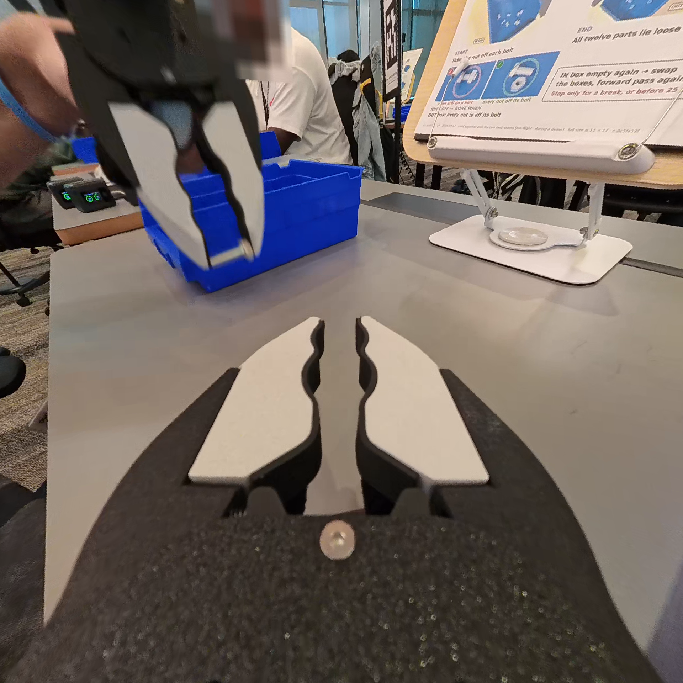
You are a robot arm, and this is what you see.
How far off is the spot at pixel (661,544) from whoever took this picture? around 14.2 cm
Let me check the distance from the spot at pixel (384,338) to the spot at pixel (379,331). around 0.5 cm
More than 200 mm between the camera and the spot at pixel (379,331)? nope
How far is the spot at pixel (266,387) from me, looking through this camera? around 8.7 cm
